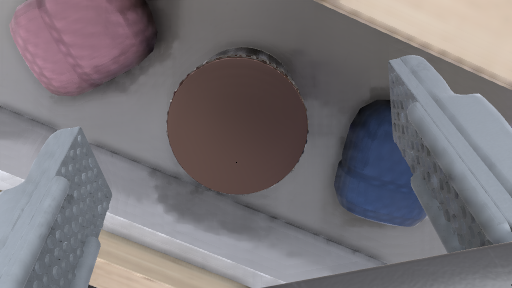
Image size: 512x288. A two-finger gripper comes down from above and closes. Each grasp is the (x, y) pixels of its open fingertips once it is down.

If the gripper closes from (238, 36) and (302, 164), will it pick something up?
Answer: Yes

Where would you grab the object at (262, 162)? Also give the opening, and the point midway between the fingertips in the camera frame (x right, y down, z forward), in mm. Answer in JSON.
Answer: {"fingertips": [[161, 126], [285, 52]], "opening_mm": 90, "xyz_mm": [-21, -33, 297]}

